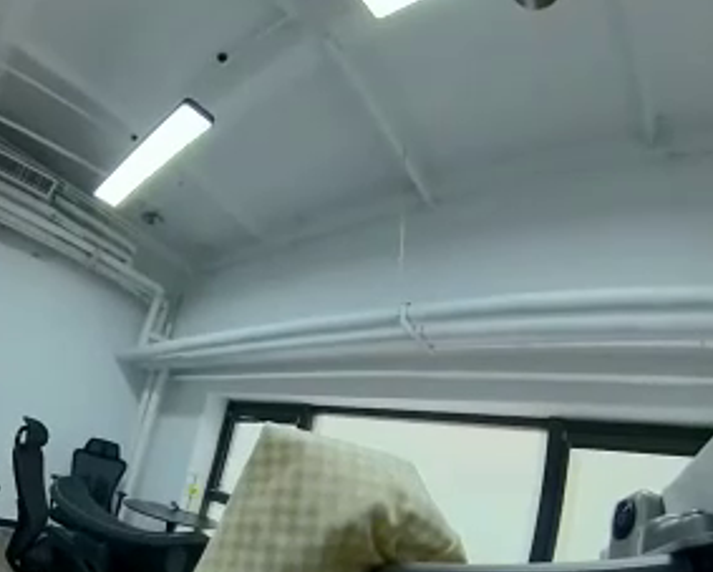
What is the distance between the camera and the spot at 44,492? Roughly is fine. Tell me briefly.
Answer: I'd estimate 1.5 metres.
Quick one: depth of the spot at 285,99? Roughly is fine. Tell me briefly.
Answer: 2.8 metres, roughly.
Camera-to-spot at 159,396 range? Roughly is fine. Tell me briefly.
Answer: Maybe 3.7 metres.
